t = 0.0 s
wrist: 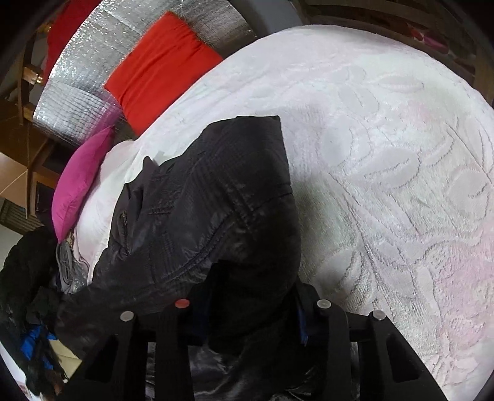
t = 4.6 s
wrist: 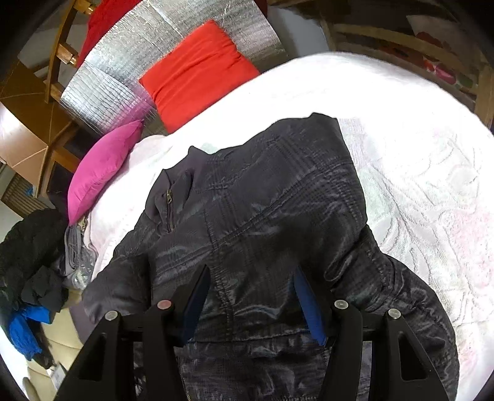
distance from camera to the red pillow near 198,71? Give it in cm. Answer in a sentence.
Relative to the camera, the red pillow near 198,71 sits at a depth of 49.9 cm.

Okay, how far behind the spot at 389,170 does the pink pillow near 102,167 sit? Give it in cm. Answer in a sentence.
The additional distance from the camera to the pink pillow near 102,167, beyond the spot at 389,170, is 28.4 cm.

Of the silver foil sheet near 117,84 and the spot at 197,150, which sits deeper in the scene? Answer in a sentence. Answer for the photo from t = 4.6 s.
Of the silver foil sheet near 117,84 and the spot at 197,150, the one farther from the camera is the silver foil sheet near 117,84.

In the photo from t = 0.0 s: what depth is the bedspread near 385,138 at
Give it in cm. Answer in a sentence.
The camera is separated from the bedspread near 385,138 by 9.9 cm.

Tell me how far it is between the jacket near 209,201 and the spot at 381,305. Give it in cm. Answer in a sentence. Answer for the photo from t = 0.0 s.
Between the jacket near 209,201 and the spot at 381,305, the distance is 12.1 cm.

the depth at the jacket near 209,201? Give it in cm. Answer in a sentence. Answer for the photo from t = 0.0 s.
The estimated depth of the jacket near 209,201 from the camera is 10.8 cm.

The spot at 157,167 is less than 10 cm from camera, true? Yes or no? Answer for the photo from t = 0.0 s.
no

